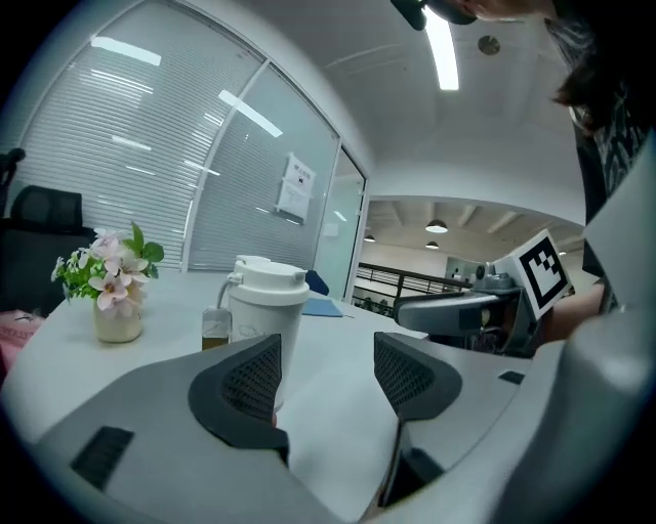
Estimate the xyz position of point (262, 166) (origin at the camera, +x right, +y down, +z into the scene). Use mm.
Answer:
(-452, -667, 937)

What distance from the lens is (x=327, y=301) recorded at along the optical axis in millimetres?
720

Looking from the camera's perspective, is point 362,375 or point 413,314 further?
point 362,375

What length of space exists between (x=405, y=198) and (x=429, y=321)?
8.653ft

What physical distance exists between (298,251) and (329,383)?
1.216m

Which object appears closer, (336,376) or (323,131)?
(336,376)

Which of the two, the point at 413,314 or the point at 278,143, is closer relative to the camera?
the point at 413,314

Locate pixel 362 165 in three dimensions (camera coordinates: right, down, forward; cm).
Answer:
(51.8, -143.8, 206.5)

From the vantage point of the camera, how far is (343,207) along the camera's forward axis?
1.985 metres

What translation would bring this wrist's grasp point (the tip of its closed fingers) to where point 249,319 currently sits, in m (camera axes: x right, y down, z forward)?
(-0.076, -0.002, 0.012)

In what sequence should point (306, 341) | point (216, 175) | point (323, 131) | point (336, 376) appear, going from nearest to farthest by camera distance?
point (336, 376) < point (306, 341) < point (216, 175) < point (323, 131)

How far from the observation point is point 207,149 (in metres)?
0.621

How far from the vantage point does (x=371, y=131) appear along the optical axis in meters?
2.165

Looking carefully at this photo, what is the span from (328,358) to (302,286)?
0.815 ft

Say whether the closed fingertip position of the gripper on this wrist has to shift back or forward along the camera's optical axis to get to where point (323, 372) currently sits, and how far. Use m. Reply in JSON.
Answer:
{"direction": "forward", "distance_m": 0.155}

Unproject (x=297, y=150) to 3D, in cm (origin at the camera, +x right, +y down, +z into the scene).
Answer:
(-25.3, -94.2, 114.2)

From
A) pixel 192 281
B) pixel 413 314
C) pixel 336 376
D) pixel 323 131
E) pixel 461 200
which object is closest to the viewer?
pixel 413 314

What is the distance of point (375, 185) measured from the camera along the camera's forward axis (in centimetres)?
240.6

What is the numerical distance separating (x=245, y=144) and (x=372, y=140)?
7.829 feet

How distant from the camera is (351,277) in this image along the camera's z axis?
2.406 metres

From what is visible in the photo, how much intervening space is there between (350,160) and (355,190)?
1.472 feet

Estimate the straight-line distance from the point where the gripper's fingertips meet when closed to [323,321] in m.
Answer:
0.425

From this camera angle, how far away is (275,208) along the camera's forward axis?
3.606ft

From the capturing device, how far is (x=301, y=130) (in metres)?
1.119

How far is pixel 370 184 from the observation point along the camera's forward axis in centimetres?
245.3

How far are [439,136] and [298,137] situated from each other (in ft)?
8.191

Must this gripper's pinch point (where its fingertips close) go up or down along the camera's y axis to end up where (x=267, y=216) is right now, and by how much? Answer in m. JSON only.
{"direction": "up", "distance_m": 0.380}
